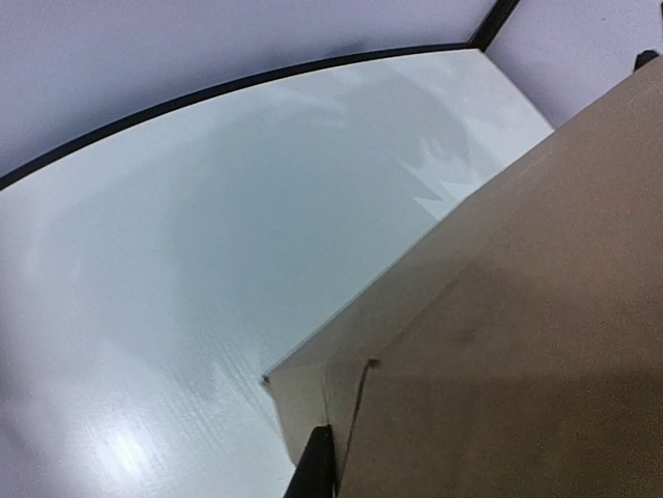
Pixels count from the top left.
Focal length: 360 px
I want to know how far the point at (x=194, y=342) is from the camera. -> Approximately 28.3 cm
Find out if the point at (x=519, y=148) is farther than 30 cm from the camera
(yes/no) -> Yes
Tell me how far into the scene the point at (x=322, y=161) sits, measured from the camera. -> Approximately 39.2 cm
